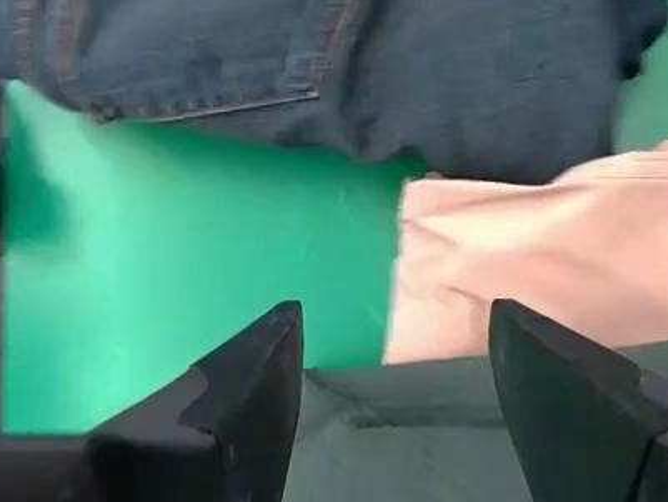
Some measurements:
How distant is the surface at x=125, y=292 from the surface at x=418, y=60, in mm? 212 mm
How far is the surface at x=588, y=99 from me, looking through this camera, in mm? 207 mm
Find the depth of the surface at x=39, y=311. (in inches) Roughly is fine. 13 in
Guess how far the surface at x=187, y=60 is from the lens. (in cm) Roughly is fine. 24 cm
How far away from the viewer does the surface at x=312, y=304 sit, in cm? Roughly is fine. 29 cm
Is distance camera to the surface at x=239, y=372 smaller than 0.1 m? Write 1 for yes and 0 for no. 1
